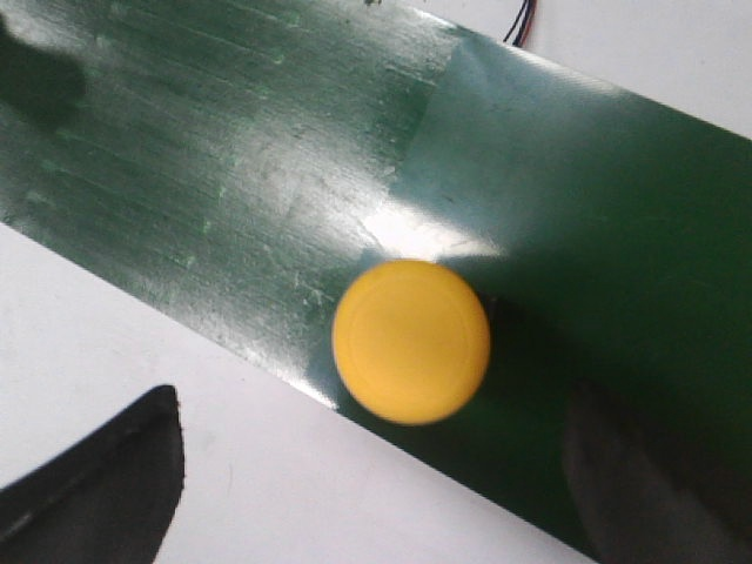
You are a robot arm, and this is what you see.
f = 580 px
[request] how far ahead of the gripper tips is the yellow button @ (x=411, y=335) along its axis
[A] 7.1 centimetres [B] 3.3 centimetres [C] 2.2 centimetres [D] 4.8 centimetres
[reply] C
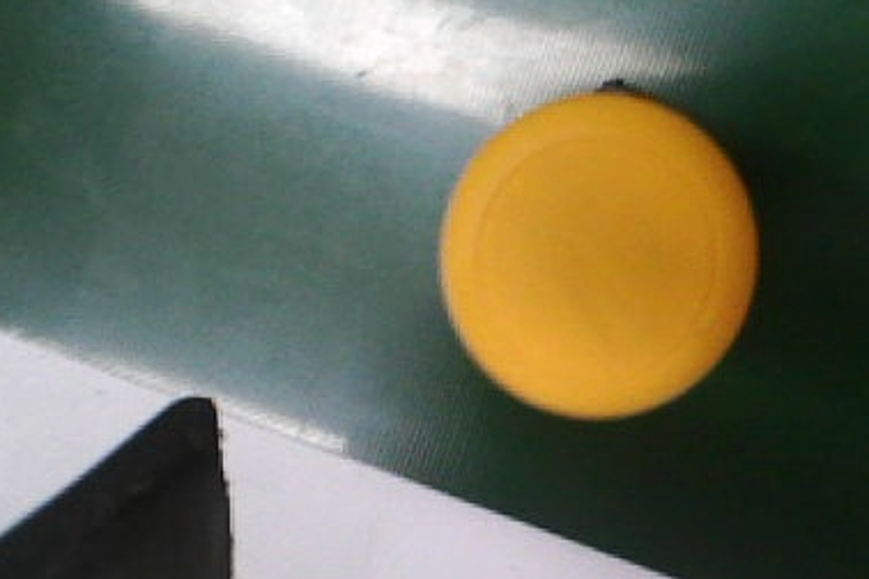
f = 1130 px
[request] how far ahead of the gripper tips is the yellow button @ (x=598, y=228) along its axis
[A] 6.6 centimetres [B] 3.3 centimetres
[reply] B
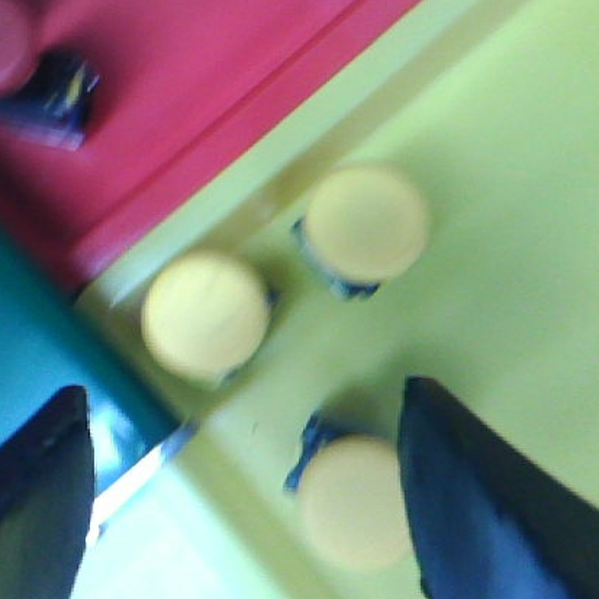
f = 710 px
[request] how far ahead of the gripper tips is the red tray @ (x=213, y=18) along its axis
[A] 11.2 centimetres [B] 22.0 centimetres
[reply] B
